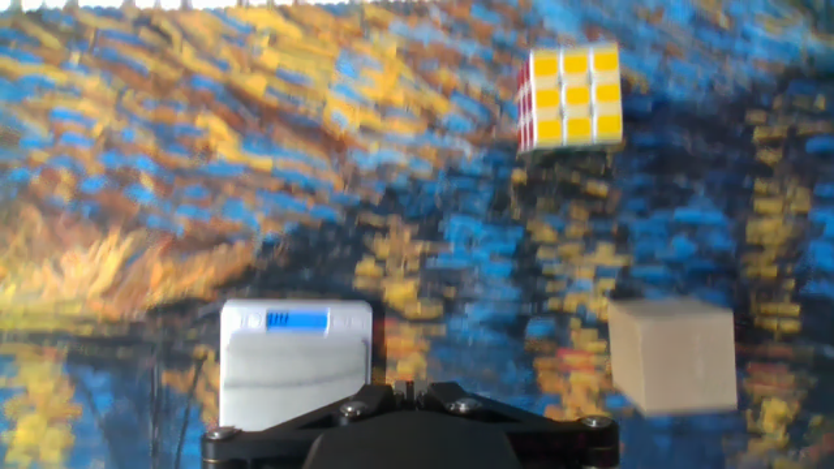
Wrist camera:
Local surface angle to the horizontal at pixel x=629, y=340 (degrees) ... 89 degrees
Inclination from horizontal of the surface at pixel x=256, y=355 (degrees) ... 4 degrees
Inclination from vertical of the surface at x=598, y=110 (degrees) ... 89 degrees
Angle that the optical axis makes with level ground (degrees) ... 87 degrees
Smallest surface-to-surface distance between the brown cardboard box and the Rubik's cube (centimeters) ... 10.8 cm
